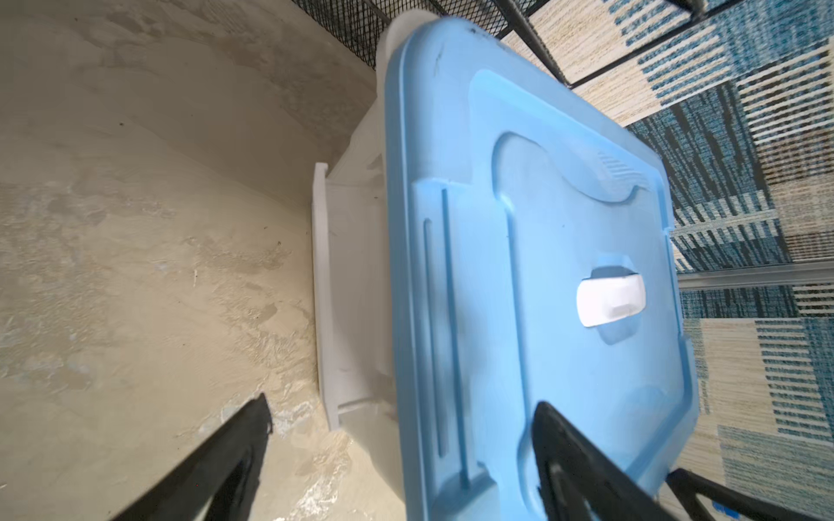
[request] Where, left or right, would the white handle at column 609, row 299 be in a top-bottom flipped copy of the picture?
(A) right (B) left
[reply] A
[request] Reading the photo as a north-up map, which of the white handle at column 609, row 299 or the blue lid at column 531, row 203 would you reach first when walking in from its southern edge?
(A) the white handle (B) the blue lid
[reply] A
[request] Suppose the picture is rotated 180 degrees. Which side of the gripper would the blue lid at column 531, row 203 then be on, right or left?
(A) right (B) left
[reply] B
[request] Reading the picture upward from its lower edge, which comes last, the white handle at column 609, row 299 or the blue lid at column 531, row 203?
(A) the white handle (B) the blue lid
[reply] B
